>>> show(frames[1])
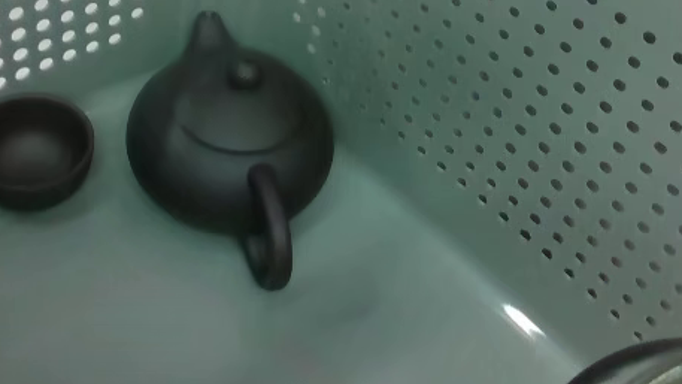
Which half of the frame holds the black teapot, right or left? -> Left
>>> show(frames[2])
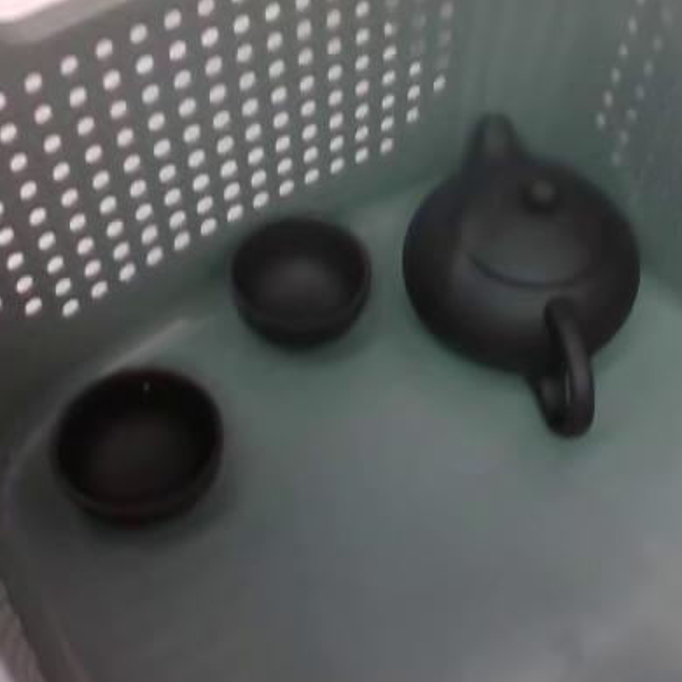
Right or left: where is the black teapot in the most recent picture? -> Right
